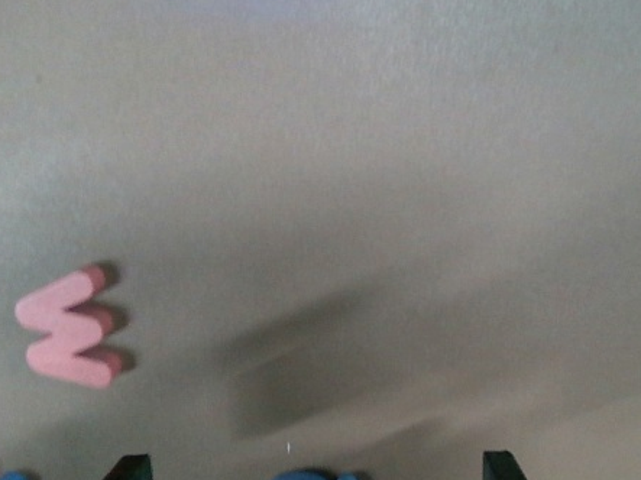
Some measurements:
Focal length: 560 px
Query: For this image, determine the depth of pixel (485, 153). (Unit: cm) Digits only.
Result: 15.7
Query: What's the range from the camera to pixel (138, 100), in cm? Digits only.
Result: 15.8
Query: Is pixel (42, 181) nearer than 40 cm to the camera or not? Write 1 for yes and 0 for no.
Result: 1
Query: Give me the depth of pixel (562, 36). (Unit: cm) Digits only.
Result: 14.9
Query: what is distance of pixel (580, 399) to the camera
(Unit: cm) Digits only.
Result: 17.1
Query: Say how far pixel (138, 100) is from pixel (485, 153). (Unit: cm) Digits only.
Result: 9.7
